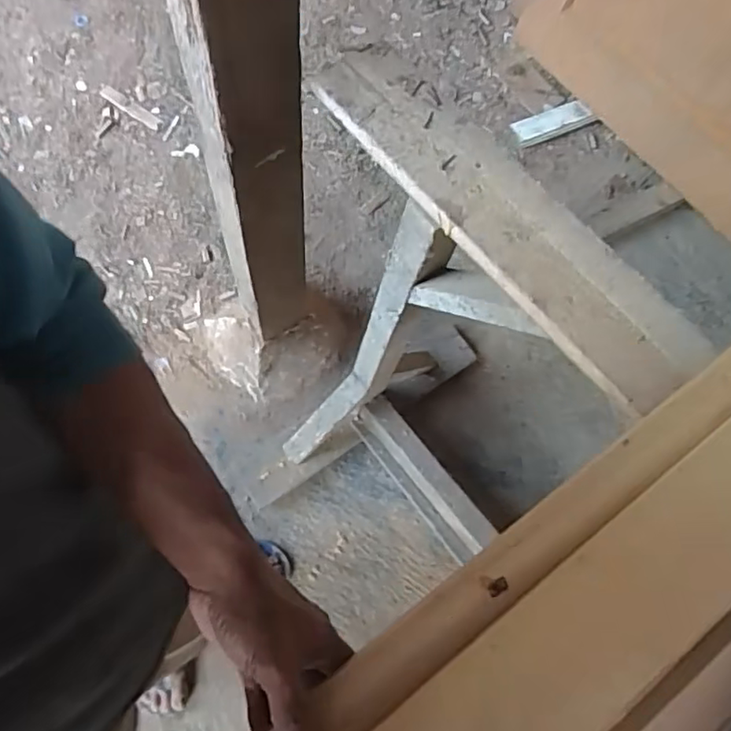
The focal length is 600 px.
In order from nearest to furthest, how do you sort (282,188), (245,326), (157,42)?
(282,188), (245,326), (157,42)

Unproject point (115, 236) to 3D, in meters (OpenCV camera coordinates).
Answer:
(-0.604, -0.311, 1.413)

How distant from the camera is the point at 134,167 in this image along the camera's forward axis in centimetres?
150.1

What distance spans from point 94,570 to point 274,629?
0.122 m

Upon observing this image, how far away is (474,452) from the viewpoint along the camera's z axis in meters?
1.411

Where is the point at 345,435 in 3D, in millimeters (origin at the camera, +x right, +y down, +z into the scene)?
(-44, 153, 1320)

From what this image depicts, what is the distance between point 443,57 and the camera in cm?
177.1

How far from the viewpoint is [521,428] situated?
140.2cm

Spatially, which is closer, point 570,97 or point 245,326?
point 245,326

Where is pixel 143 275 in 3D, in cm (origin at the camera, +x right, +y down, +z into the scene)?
(-52.4, -21.2, 138.8)

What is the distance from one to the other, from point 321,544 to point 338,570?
62mm

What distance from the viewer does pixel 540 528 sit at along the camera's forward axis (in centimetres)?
45.8

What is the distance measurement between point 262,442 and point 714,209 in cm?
133.8

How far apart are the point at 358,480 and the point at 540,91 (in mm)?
1281

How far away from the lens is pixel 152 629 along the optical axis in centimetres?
49.9

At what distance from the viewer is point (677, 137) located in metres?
1.670

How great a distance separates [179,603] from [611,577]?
36.5cm

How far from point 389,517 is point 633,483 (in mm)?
901

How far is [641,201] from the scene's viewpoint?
1.673m

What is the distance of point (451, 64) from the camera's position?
69.11 inches

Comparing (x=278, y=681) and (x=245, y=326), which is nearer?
(x=278, y=681)

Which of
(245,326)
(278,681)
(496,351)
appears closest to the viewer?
(278,681)

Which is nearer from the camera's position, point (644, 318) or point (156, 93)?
point (644, 318)
